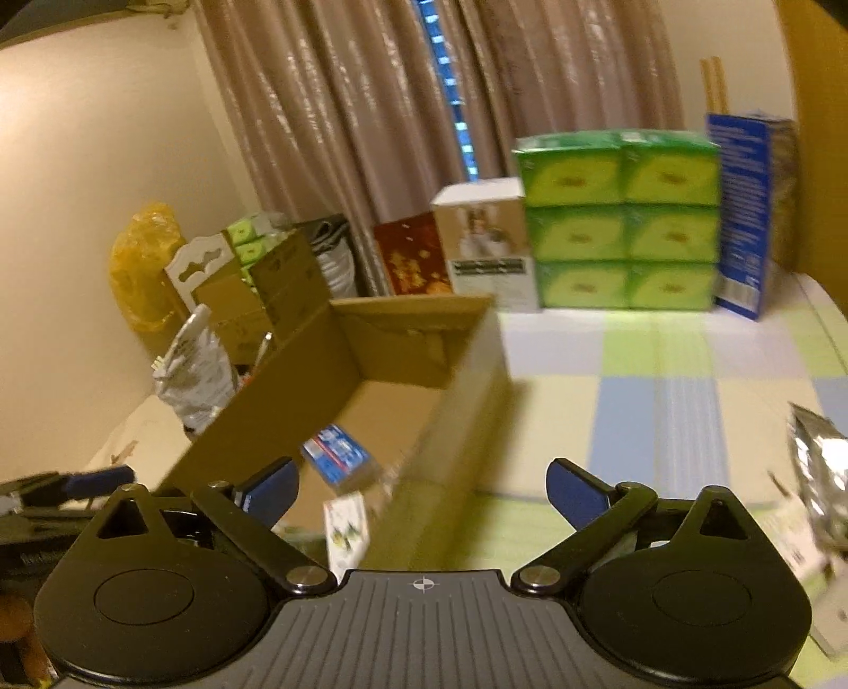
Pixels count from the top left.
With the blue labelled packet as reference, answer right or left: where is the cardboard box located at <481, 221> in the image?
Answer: right
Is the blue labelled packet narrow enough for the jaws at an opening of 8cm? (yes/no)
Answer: yes
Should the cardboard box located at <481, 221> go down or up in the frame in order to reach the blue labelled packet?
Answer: down
